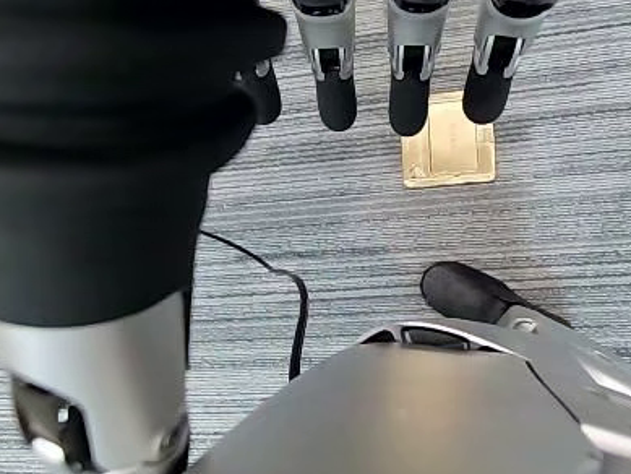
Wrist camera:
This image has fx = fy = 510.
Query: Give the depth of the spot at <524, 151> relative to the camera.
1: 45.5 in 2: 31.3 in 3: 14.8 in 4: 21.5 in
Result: 4
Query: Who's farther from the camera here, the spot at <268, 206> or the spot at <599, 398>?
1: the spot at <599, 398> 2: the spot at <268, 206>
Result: 2
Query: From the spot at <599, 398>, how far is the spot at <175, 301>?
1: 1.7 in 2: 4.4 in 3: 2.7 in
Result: 2
